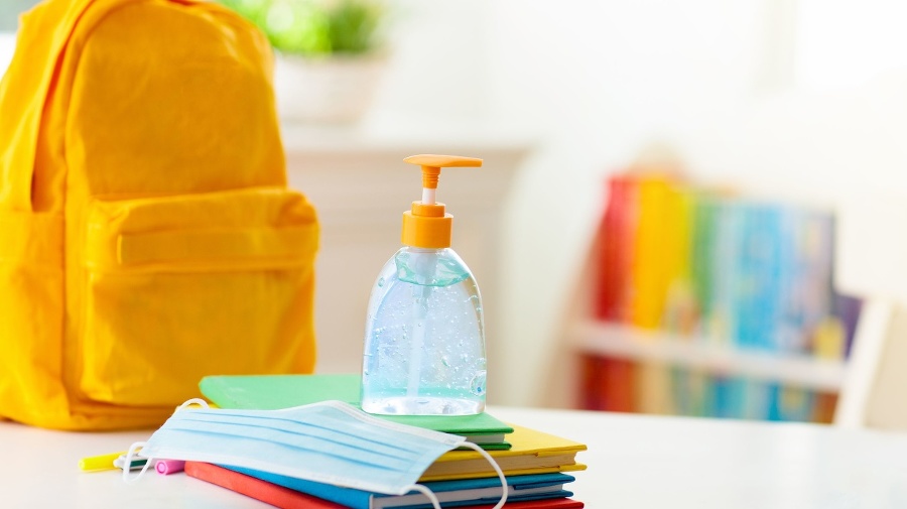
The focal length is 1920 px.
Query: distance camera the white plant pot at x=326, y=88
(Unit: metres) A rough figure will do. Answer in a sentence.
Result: The camera sees the white plant pot at x=326, y=88 at a depth of 2.60 m.
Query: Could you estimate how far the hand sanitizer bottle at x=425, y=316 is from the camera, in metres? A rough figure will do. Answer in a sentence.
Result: The hand sanitizer bottle at x=425, y=316 is at a depth of 1.21 m.
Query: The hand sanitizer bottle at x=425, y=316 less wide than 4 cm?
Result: no
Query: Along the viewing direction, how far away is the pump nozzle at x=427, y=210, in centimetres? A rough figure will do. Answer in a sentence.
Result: The pump nozzle at x=427, y=210 lies at roughly 120 cm from the camera.
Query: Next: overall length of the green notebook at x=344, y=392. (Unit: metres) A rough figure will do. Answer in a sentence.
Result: The estimated length of the green notebook at x=344, y=392 is 0.21 m.
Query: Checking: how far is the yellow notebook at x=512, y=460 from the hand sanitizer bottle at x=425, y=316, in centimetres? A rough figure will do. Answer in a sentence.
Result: The 3D distance between the yellow notebook at x=512, y=460 and the hand sanitizer bottle at x=425, y=316 comes to 11 cm.
